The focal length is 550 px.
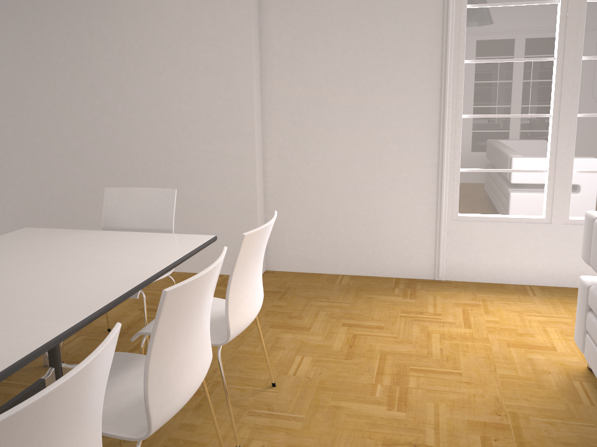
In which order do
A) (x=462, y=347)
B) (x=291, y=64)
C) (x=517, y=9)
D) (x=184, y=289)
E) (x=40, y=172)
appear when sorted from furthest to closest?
(x=40, y=172) > (x=291, y=64) > (x=517, y=9) > (x=462, y=347) > (x=184, y=289)

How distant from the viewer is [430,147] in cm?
423

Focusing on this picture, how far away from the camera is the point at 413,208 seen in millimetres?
4357

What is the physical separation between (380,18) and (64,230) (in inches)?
106

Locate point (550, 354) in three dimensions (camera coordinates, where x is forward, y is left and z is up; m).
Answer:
(3.13, -1.43, -0.74)

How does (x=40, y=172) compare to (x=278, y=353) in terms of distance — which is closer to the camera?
(x=278, y=353)

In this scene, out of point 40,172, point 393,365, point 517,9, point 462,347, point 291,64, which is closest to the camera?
point 393,365

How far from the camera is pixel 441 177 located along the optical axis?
13.9 ft

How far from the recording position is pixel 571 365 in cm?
299

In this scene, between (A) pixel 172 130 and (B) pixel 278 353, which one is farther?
(A) pixel 172 130

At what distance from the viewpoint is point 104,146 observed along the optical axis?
4669mm

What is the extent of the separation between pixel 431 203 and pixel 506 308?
98 cm

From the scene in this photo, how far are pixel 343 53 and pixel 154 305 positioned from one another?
7.78 ft

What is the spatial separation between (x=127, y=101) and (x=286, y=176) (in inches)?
57.4

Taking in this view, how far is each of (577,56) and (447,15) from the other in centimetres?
96

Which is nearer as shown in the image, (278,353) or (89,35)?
(278,353)

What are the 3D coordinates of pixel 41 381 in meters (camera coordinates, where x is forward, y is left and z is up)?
(2.55, 1.18, -0.73)

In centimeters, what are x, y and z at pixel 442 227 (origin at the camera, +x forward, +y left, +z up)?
(430, -113, -3)

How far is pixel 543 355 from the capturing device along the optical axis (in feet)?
10.2

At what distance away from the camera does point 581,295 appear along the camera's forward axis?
9.41ft

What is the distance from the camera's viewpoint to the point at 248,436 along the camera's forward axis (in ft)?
7.93

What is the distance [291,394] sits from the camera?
2752 millimetres

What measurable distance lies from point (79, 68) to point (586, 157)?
4071 mm
